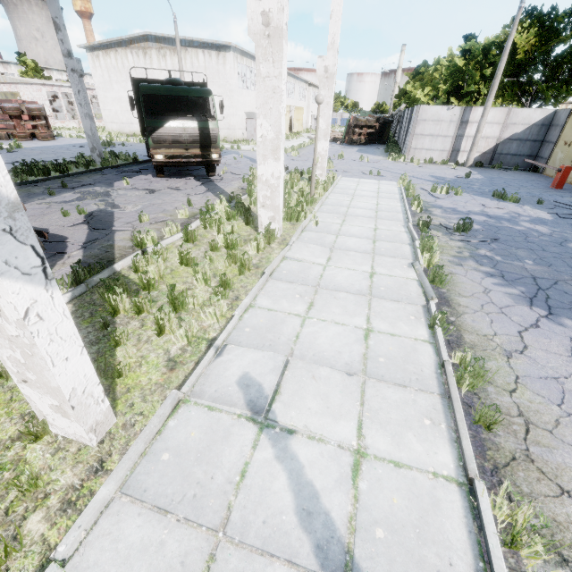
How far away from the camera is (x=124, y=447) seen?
2.82 metres

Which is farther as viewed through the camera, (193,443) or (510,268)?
(510,268)

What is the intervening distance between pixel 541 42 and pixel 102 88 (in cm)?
3869

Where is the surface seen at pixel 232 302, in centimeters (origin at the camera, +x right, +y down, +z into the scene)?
(-93, 29, 502)

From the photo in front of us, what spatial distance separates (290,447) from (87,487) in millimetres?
1840

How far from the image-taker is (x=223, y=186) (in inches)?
503

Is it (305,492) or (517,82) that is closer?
(305,492)

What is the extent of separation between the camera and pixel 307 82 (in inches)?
2041

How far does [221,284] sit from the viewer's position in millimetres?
5379

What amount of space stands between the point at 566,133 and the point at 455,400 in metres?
23.2

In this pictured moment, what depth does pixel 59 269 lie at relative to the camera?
5820mm

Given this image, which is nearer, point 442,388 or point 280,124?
point 442,388

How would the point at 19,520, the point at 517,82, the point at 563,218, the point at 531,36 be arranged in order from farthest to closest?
the point at 517,82
the point at 531,36
the point at 563,218
the point at 19,520

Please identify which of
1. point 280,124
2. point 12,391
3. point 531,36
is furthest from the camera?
point 531,36

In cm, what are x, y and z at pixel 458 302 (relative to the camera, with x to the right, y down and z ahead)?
(317, 30, 527)

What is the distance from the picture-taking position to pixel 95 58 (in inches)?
1174

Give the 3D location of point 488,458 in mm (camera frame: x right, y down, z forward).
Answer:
(2014, 1721, 2846)

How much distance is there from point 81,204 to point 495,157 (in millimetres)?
25736

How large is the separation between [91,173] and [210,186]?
257 inches

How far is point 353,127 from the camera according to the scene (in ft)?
104

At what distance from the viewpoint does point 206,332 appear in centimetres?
433

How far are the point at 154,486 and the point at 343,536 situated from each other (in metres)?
1.66

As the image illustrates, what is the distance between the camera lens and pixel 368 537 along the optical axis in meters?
2.28
